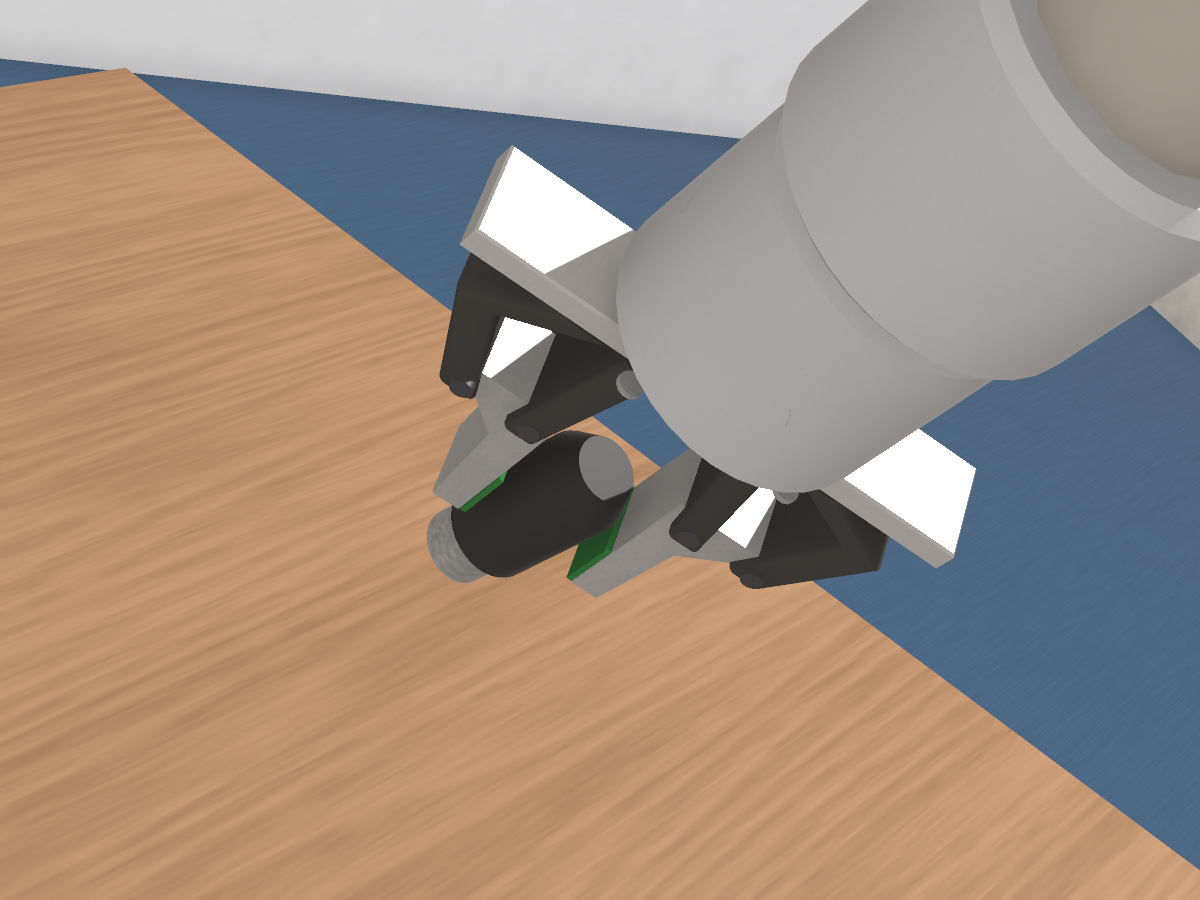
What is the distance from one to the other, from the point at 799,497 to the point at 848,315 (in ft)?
0.310

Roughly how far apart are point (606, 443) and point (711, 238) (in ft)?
0.281

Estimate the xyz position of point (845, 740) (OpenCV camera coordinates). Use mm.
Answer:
(66, 79, 735)

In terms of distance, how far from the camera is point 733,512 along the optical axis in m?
0.496

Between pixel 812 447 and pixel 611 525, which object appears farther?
pixel 611 525

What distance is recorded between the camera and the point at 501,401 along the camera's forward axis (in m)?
0.495

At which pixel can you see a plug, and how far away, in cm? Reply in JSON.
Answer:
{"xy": [535, 509], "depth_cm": 51.7}

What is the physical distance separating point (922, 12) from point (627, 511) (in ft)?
0.511

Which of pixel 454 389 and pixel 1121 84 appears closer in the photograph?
pixel 1121 84

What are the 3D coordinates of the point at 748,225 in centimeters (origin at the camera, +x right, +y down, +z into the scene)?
(2.4, -3.6, 43.3)

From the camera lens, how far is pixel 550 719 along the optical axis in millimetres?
685

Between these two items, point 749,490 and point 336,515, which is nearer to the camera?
point 749,490

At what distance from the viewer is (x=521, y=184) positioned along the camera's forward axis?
1.537 feet

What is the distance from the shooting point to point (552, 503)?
0.513 metres

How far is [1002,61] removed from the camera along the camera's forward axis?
0.383m

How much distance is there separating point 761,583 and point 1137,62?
0.160 metres

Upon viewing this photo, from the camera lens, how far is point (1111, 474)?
2942 millimetres

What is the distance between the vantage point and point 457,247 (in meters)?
2.731
